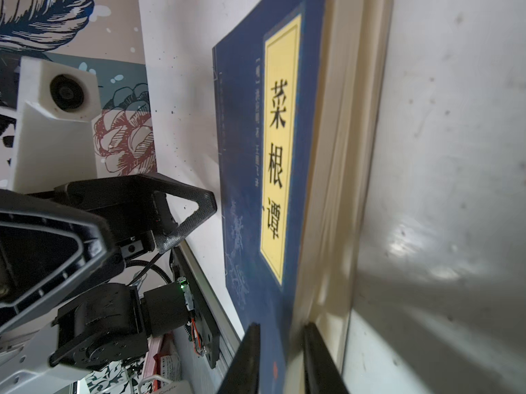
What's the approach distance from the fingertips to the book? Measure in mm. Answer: 25 mm.
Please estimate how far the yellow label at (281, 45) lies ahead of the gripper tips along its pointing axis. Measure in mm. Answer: 38 mm.
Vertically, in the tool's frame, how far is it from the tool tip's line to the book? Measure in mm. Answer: 93 mm up.
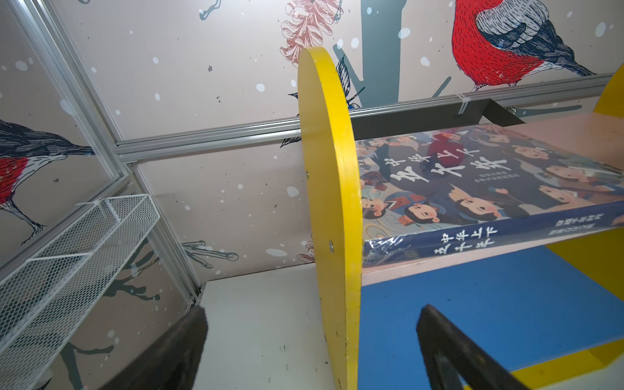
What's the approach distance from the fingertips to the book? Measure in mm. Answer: 101 mm.
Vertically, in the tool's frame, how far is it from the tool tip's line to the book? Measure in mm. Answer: 8 mm up.
